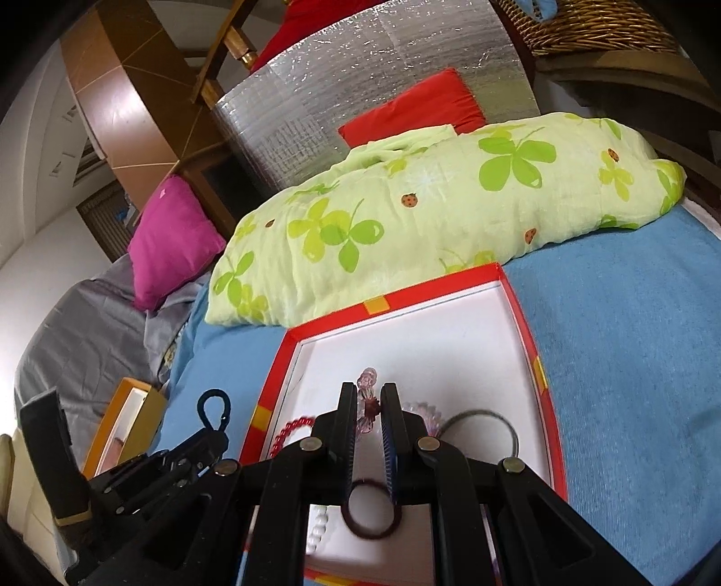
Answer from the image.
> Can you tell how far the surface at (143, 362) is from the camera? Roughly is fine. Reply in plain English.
The surface at (143, 362) sits 60 cm from the camera.
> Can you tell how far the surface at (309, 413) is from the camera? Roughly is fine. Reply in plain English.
The surface at (309, 413) sits 27 cm from the camera.
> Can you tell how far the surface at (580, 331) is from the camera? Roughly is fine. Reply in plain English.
The surface at (580, 331) sits 18 cm from the camera.
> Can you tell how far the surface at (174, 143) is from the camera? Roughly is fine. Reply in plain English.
The surface at (174, 143) sits 63 cm from the camera.
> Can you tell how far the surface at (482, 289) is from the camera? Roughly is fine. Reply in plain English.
The surface at (482, 289) sits 26 cm from the camera.
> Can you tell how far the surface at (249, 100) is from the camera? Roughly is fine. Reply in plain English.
The surface at (249, 100) sits 66 cm from the camera.
